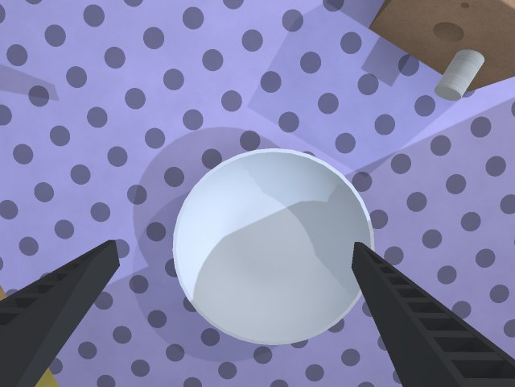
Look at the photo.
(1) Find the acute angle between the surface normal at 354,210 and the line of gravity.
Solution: 59 deg
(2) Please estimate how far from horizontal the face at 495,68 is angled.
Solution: 90 deg
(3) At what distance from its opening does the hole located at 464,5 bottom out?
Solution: 3 millimeters
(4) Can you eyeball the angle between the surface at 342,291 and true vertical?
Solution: 36 deg
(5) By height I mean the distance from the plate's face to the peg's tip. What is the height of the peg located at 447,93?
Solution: 32 millimeters
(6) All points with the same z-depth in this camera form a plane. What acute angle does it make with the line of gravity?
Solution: 84 deg
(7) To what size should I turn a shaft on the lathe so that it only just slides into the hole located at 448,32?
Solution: 22 millimeters
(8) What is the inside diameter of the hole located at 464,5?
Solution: 5 millimeters
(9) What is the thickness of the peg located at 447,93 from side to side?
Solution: 21 millimeters
